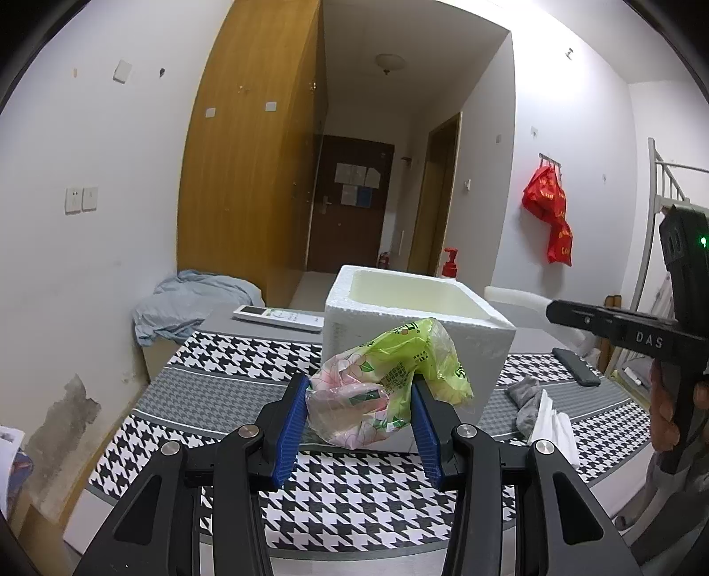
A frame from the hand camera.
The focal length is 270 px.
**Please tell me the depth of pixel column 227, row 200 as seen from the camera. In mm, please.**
1281 millimetres.

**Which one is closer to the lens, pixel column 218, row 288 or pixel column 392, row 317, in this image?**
Pixel column 392, row 317.

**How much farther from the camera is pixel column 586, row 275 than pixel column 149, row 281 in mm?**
402 millimetres.

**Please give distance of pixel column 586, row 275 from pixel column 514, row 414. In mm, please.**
1920 millimetres.

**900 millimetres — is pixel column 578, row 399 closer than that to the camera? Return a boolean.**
True

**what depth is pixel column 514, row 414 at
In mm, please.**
343 millimetres.

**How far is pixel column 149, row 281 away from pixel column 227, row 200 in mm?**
595 millimetres.

